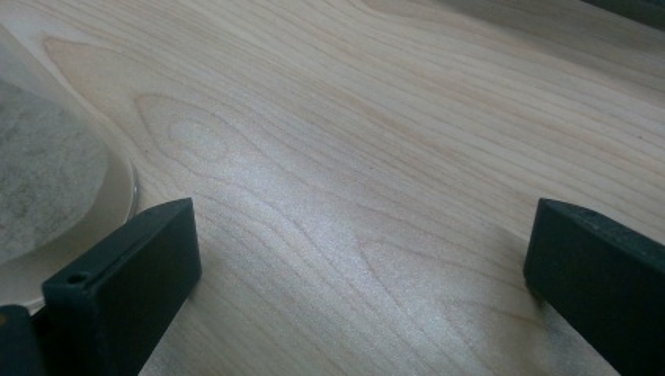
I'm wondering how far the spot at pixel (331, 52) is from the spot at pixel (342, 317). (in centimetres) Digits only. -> 12.2
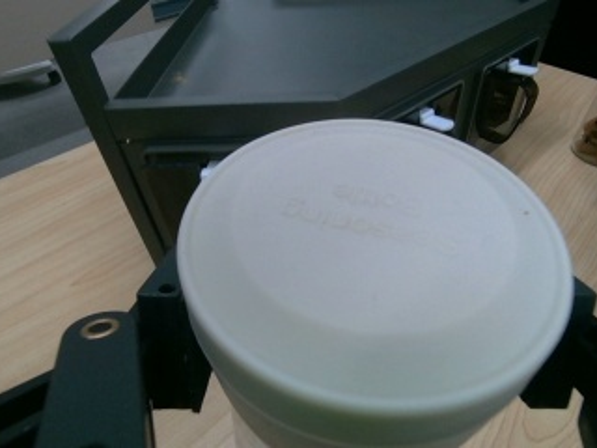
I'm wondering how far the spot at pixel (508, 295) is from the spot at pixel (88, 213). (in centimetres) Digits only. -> 34.4
